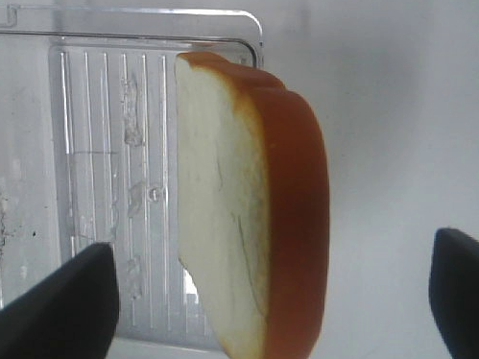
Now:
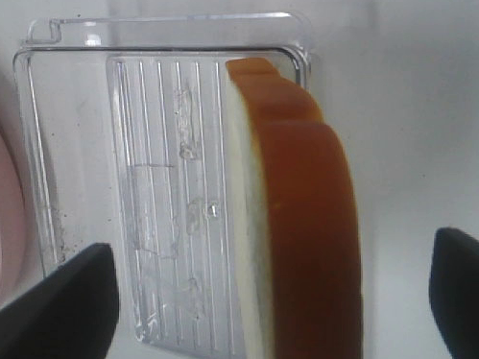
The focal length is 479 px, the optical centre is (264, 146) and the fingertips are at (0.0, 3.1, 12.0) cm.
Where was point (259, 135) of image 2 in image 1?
[250, 97]
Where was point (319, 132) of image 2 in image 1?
[294, 95]
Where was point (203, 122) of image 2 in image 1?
[149, 110]
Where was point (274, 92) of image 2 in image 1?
[244, 71]
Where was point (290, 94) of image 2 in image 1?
[259, 72]
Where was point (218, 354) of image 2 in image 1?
[154, 332]
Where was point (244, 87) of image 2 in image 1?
[215, 67]
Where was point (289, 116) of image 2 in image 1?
[268, 85]
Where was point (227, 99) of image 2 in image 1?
[180, 86]
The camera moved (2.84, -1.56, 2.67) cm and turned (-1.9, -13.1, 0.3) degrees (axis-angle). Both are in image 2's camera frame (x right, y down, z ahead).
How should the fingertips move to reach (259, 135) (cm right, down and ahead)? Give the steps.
Same point in image 1: (250, 97)
Lens distortion: small
With the camera's turn undone = (250, 97) rotated by (1.9, 13.1, -0.3) degrees = (361, 79)
Disparity in x = 361 - 259 = 102 px
Pixels from centre = 361 - 264 = 97 px
Depth = (focal length * move right - pixels from centre * move ahead) / disparity = (479 * 2.84 - 97 * 2.67) / 102 = (1360.36 - 258.99) / 102 = 1101.37 / 102 = 10.8 cm
Right of the camera = (x - centre x) * depth / focal length = (259 - 264) * 10.8 / 479 = -0.1 cm
Down from the camera = (y - centre y) * depth / focal length = (135 - 146) * 10.8 / 479 = -0.2 cm
From the fingertips = (right, down, depth) - fingertips = (-0.1, -0.2, 10.8) - (0.0, 3.1, 12.0) = (-0.1, -3.3, -1.2) cm
If I closed now, would that point be between the fingertips? no
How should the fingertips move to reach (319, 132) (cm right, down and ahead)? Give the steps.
Same point in image 1: (294, 95)
Lens distortion: small
With the camera's turn undone = (294, 95) rotated by (1.9, 13.1, -0.3) degrees = (408, 76)
Disparity in x = 408 - 319 = 89 px
Pixels from centre = 408 - 264 = 144 px
Depth = (focal length * move right - pixels from centre * move ahead) / disparity = (479 * 2.84 - 144 * 2.67) / 89 = (1360.36 - 384.48) / 89 = 975.88 / 89 = 11.0 cm
Right of the camera = (x - centre x) * depth / focal length = (319 - 264) * 11.0 / 479 = 1.3 cm
Down from the camera = (y - centre y) * depth / focal length = (132 - 146) * 11.0 / 479 = -0.3 cm
From the fingertips = (right, down, depth) - fingertips = (1.3, -0.3, 11.0) - (0.0, 3.1, 12.0) = (1.3, -3.4, -1.0) cm
If I closed now, would that point be between the fingertips? no
